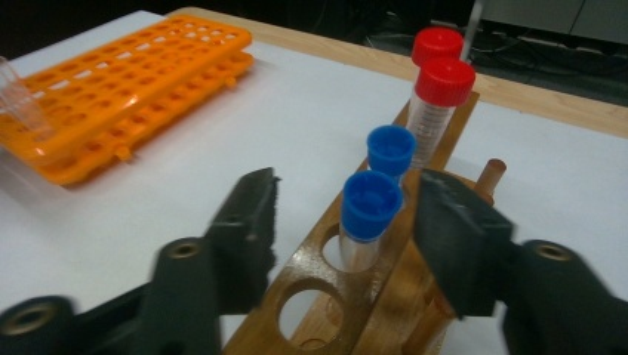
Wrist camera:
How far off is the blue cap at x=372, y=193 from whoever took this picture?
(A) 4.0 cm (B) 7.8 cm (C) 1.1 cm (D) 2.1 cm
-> (B) 7.8 cm
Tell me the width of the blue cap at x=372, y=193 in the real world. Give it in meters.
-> 0.013 m
